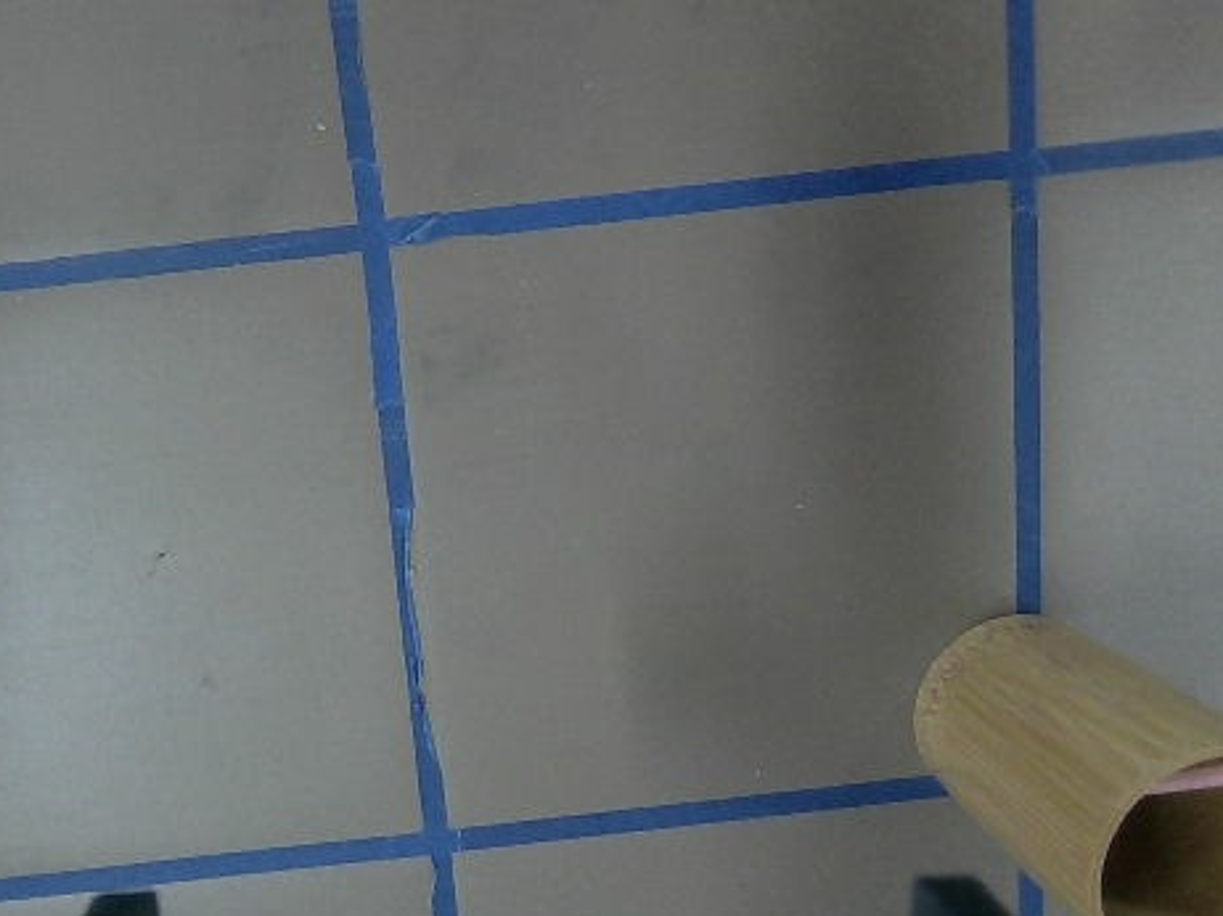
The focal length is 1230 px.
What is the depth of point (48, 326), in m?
0.45
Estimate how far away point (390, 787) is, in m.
0.49
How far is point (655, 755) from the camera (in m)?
0.49
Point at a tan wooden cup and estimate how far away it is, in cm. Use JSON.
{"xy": [1046, 732], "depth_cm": 40.3}
